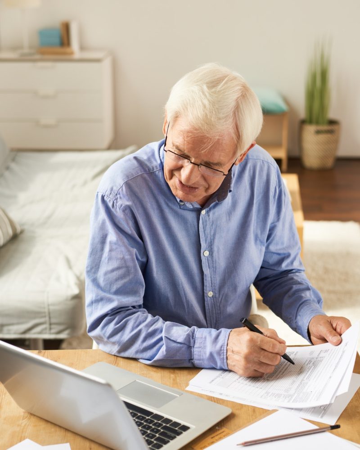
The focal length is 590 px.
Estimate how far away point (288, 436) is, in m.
0.850
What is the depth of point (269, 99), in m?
4.555
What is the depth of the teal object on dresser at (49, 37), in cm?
476.2
